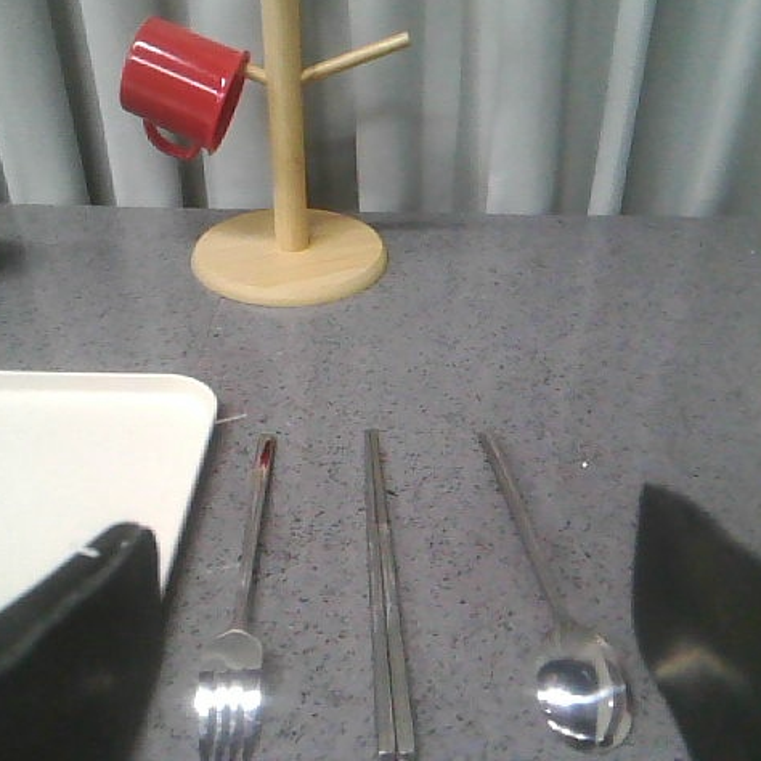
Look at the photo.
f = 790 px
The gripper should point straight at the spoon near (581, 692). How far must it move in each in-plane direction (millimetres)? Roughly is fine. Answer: Right by 73 millimeters, down by 164 millimeters.
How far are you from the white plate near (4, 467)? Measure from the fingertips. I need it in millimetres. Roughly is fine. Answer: About 359 millimeters.
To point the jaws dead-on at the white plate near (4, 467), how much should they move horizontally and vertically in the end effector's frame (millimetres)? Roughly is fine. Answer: Left by 203 millimeters, down by 128 millimeters.
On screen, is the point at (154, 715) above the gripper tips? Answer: No.
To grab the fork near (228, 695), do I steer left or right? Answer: Left.
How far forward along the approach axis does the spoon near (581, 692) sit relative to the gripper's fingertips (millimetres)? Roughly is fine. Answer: About 151 millimeters.
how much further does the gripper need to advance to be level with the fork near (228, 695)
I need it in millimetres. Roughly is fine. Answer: About 141 millimeters.
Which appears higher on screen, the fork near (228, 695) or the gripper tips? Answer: The gripper tips.
